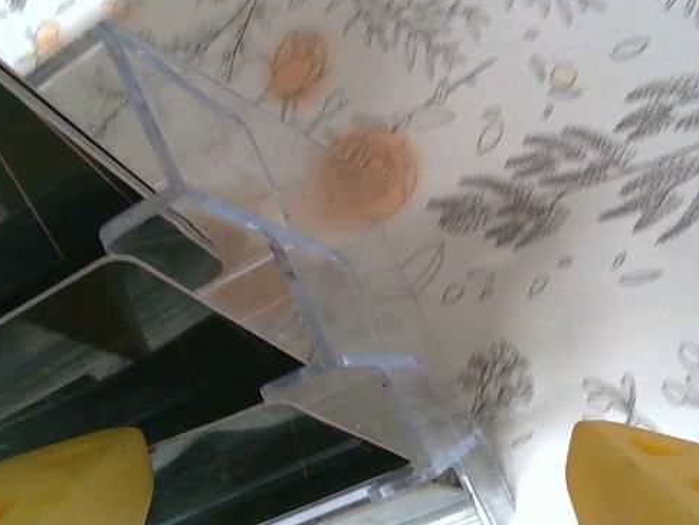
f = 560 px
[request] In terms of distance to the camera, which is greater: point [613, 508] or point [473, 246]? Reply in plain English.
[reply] Ranking point [613, 508] and point [473, 246] by depth, the farther comes out as point [473, 246].
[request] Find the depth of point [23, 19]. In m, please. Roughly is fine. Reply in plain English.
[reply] From where the picture was taken, point [23, 19] is about 0.19 m away.
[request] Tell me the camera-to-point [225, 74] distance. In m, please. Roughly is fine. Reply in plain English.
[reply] The depth of point [225, 74] is 0.17 m.
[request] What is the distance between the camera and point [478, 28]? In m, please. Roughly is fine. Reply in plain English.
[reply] The estimated depth of point [478, 28] from the camera is 0.15 m.
